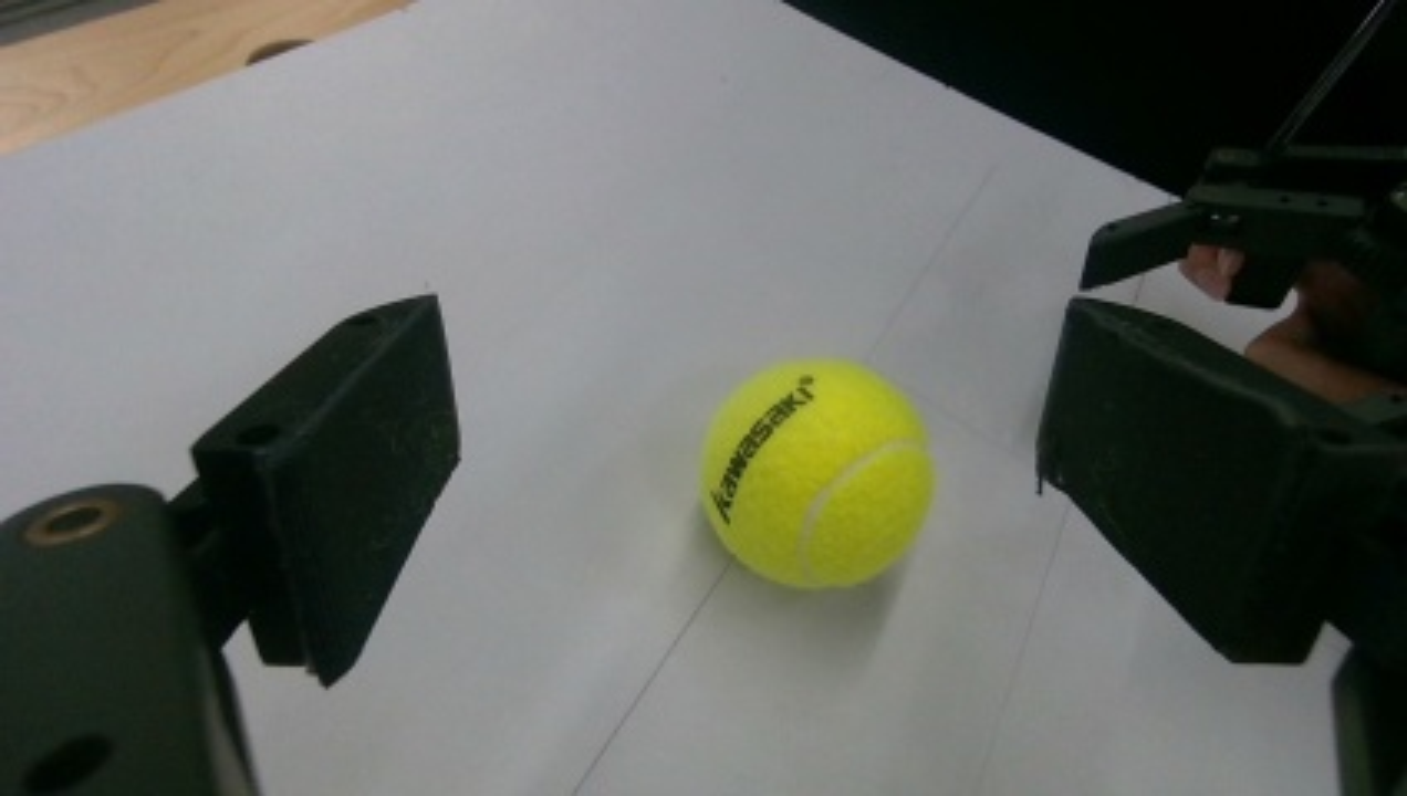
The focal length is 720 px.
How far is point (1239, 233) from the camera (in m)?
0.249
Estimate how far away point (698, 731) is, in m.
0.195
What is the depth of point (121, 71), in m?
0.333
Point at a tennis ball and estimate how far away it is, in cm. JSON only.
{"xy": [817, 469], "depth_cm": 18.2}
